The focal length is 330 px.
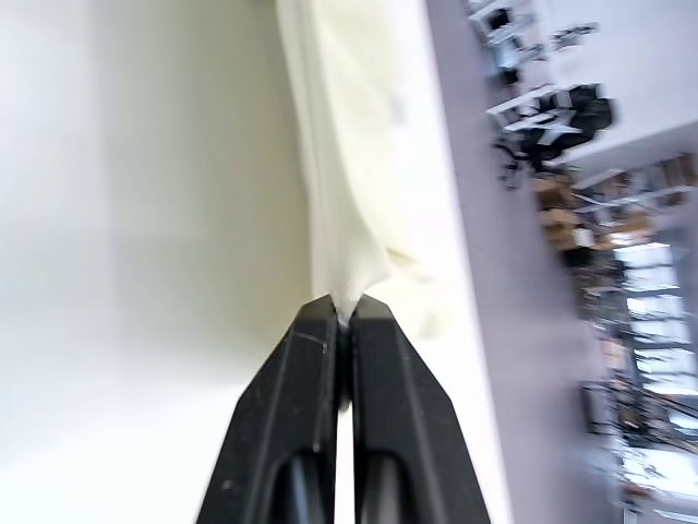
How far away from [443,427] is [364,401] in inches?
0.56

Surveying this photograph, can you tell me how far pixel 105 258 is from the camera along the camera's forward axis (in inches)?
5.73

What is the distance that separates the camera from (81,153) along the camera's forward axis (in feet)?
0.477

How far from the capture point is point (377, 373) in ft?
0.205

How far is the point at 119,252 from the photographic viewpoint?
149mm

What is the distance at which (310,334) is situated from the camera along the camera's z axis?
0.069 meters

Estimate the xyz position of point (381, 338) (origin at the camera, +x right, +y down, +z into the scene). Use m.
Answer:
(0.007, 0.012, 0.069)

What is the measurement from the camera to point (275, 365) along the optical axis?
64 mm

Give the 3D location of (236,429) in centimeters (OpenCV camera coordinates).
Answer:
(-2.0, 2.6, 5.8)

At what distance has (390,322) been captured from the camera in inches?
2.90

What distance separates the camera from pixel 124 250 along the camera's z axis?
151 millimetres

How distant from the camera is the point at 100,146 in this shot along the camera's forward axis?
0.151 metres

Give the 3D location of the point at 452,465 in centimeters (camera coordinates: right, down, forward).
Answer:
(1.7, 3.0, 5.3)
